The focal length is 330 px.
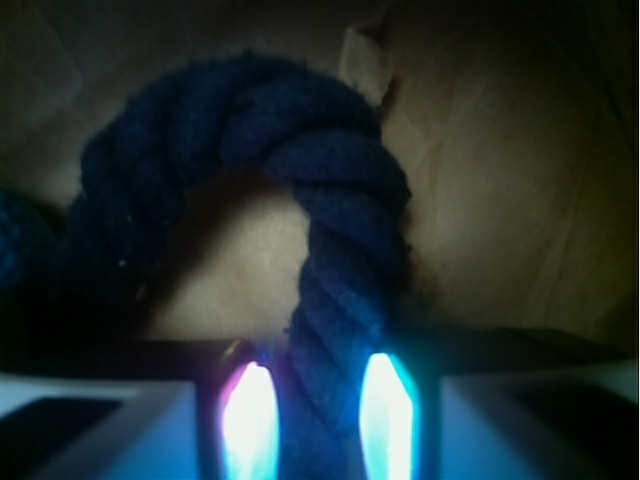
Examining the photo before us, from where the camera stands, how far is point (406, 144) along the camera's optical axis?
2.69 inches

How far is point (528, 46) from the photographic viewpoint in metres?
0.064

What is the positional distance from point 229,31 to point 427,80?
44 mm

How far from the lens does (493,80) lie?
66 millimetres

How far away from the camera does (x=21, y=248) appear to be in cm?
6.4

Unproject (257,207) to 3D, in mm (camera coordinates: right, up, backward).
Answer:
(-10, 8, -74)

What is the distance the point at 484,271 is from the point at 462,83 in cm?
4.0

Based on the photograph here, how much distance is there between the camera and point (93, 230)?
61 mm

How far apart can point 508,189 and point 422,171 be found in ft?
0.059

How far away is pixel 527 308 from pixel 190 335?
73 mm

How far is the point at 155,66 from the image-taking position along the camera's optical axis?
7.1 cm

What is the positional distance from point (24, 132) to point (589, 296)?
12.9 cm

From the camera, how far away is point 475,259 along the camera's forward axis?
6.6cm

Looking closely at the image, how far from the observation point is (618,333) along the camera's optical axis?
2.39 inches

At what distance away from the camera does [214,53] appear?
7.2 centimetres

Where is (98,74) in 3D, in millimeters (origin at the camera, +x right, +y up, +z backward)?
(-46, 38, -69)

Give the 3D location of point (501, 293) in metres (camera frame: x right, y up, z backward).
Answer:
(0.040, -0.010, -0.065)
